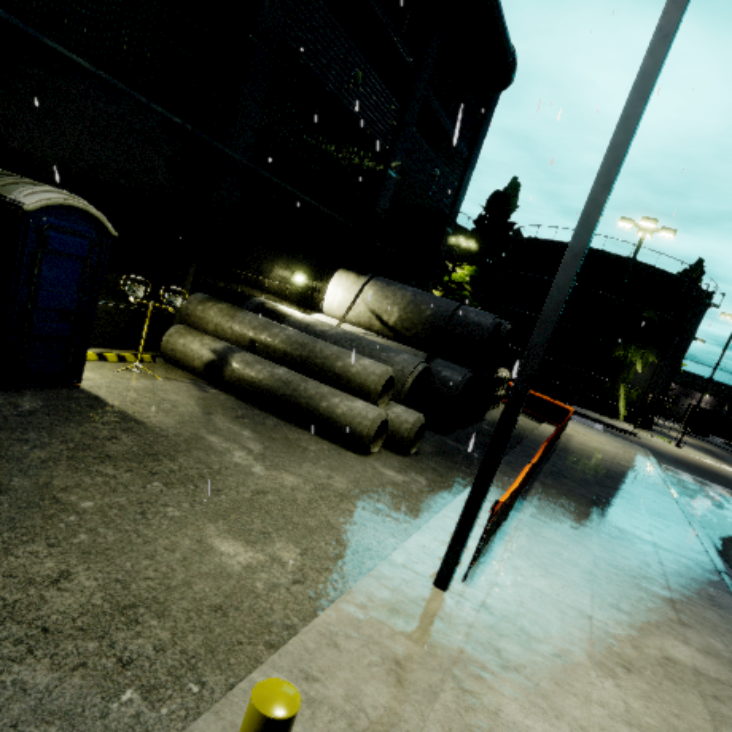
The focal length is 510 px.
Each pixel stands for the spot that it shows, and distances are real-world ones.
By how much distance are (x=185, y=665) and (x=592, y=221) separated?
17.5 ft

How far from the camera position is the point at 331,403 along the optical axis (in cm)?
1045

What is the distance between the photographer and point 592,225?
5.10m

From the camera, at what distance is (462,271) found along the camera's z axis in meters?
46.6

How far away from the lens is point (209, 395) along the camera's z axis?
1092 centimetres

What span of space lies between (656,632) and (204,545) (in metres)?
5.86

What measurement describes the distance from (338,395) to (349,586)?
554 cm

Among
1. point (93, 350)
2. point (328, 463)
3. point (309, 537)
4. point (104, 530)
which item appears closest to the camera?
point (104, 530)

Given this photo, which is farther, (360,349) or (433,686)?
(360,349)

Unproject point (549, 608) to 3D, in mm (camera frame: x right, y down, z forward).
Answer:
(2302, 3047, 5996)

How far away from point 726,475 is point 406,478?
3054 cm

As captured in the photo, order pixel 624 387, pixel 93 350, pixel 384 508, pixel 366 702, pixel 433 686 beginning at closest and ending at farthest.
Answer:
pixel 366 702 → pixel 433 686 → pixel 384 508 → pixel 93 350 → pixel 624 387

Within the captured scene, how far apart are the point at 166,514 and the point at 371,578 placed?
244 cm

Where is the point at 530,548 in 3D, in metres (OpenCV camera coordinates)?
(2.63, 2.93, 7.76)

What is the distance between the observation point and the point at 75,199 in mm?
7927

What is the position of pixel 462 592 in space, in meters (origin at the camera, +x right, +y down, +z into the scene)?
(1.14, 2.69, 5.72)

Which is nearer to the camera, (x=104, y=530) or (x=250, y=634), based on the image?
(x=250, y=634)

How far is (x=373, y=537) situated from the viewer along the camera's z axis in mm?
6759

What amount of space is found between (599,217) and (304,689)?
4958mm

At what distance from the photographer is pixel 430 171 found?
2321 cm

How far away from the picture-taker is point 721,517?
54.6 feet

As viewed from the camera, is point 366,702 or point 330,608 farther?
point 330,608

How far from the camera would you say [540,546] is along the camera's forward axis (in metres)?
7.96
